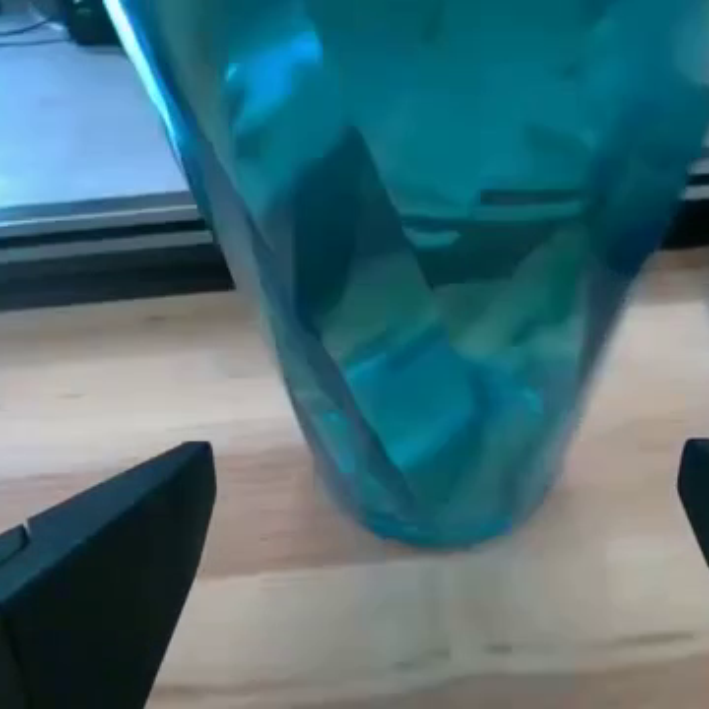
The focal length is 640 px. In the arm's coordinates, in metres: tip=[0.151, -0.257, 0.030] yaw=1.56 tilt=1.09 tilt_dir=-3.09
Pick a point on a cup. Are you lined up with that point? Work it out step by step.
Cup: at (436, 258)
Spot straight below the gripper: (461, 465)
Gap right in the picture ~ -0.002 m
Gap up in the picture ~ 0.004 m
Picture right, in the arm's axes = (cos(yaw), sin(yaw)) = (cos(1.56), sin(1.56)) = (0.011, 1.000)
Picture up, in the arm's axes = (-sin(yaw), cos(yaw)) = (-1.000, 0.011)
Move = gap right * picture right + gap up * picture up = -0.002 * (0.011, 1.000) + 0.004 * (-1.000, 0.011) = (-0.004, -0.002) m
New position = tip + move = (0.151, -0.257) + (-0.004, -0.002) = (0.147, -0.259) m
Length of the move = sqrt((-0.004)**2 + (-0.002)**2) = 0.004 m
Lined up (within 0.02 m)? 0.004 < 0.02, so yes
